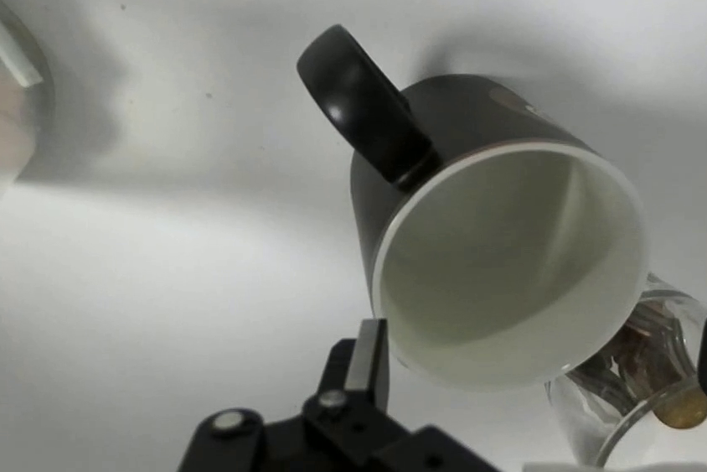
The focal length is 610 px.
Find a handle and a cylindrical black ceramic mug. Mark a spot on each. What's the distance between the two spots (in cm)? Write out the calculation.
Handle: at (360, 101), depth ≈ 15.2 cm
Cylindrical black ceramic mug: at (502, 236), depth ≈ 25.0 cm
Gap across the image ≈ 5.4 cm
Depth gap = 25.0 - 15.2 = 9.8 cm
Total distance = √(gap across the image² + depth gap²) = √(5.4² + 9.8²) = 11.2 cm
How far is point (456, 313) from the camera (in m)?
0.233
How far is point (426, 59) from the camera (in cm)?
23.4
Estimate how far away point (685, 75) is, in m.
0.257
